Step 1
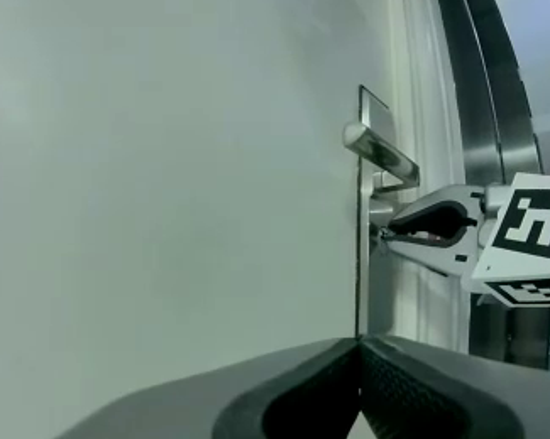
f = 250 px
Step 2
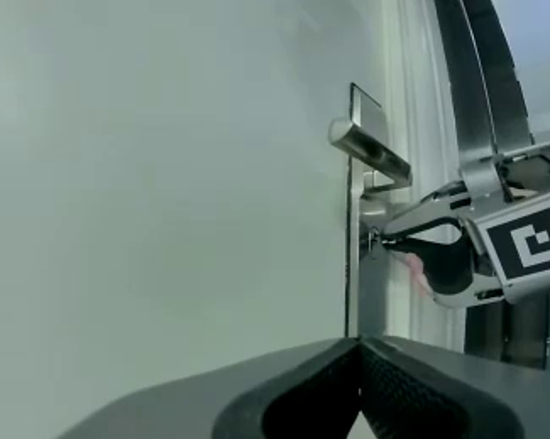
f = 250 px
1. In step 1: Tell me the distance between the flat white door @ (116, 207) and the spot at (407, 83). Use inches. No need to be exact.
A string stretched from the flat white door @ (116, 207) to the spot at (407, 83) would measure 16 inches.
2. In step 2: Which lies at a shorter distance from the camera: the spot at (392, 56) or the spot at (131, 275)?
The spot at (392, 56) and the spot at (131, 275) differ in depth, and the closer of them is the spot at (131, 275).
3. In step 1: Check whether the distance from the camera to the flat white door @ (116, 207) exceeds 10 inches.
No
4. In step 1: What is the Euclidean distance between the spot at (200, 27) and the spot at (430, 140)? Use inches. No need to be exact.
The spot at (430, 140) lies at a distance from the spot at (200, 27) of about 13 inches.
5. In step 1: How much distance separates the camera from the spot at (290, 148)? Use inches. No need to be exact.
From the lens, the spot at (290, 148) is about 9 inches away.
